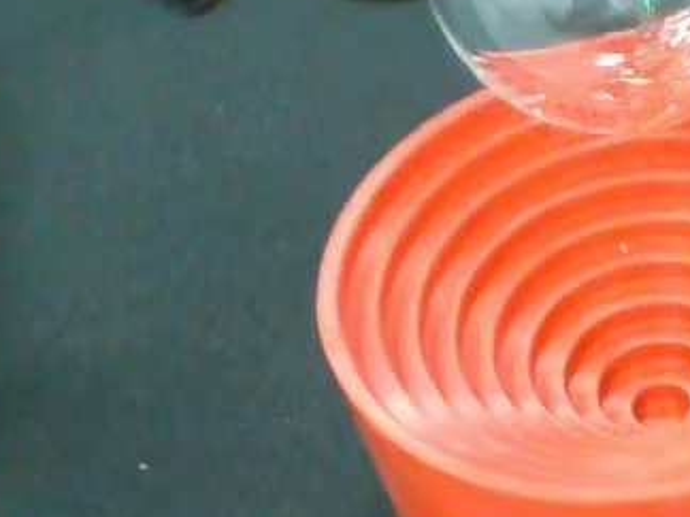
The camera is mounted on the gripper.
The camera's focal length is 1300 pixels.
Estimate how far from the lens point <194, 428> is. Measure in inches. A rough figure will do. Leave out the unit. 10
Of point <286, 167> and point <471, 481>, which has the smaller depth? point <471, 481>
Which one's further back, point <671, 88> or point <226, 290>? point <226, 290>
